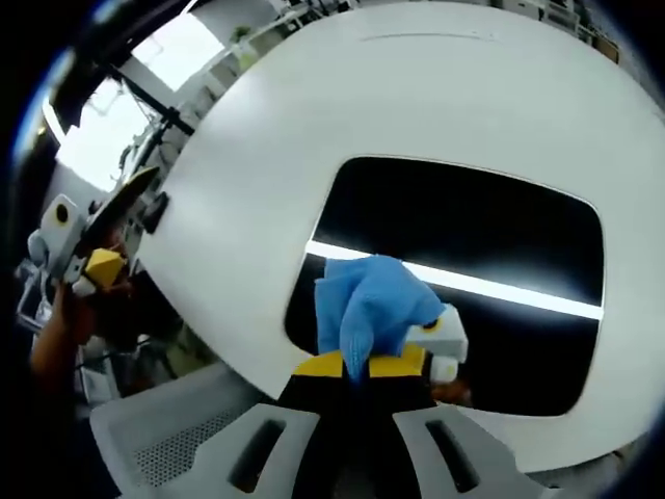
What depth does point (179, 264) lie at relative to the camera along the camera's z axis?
0.25 meters

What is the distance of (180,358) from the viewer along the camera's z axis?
0.93 metres

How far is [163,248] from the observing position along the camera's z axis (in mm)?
297

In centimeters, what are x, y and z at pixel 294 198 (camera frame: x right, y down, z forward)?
(-4.6, -5.2, 19.4)

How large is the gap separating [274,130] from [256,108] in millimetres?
134

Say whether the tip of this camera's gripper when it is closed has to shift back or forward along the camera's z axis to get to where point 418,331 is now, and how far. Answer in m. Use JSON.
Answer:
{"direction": "back", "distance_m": 0.022}

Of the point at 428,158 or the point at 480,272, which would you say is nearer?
the point at 480,272

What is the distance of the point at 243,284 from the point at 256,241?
4.2 centimetres

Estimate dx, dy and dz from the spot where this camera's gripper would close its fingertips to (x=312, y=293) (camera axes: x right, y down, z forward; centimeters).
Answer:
(-3.4, -2.7, 2.7)

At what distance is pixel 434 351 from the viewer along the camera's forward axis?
0.337 feet

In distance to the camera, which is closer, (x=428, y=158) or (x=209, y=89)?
(x=428, y=158)

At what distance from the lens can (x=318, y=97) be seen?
244mm

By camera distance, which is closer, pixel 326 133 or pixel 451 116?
pixel 451 116

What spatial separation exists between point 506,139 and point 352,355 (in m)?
0.20

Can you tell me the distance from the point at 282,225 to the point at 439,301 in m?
0.14

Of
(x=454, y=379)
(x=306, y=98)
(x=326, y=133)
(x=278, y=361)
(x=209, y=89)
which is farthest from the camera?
(x=209, y=89)

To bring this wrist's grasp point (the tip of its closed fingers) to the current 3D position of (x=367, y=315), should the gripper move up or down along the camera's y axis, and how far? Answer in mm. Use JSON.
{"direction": "up", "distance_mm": 27}

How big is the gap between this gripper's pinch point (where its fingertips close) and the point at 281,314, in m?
0.07

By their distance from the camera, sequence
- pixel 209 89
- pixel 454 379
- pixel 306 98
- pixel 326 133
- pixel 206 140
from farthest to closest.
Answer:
1. pixel 209 89
2. pixel 206 140
3. pixel 306 98
4. pixel 326 133
5. pixel 454 379

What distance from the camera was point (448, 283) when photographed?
123mm

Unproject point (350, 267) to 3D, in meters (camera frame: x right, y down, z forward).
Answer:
(0.003, 0.008, 0.121)

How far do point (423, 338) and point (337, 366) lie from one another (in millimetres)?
46

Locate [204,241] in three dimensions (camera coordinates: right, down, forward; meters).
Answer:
(-0.178, -0.016, 0.237)

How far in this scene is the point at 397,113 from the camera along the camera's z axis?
7.22 inches

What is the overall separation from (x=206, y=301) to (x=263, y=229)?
0.357 ft

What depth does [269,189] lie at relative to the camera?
213mm

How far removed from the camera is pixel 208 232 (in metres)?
0.24
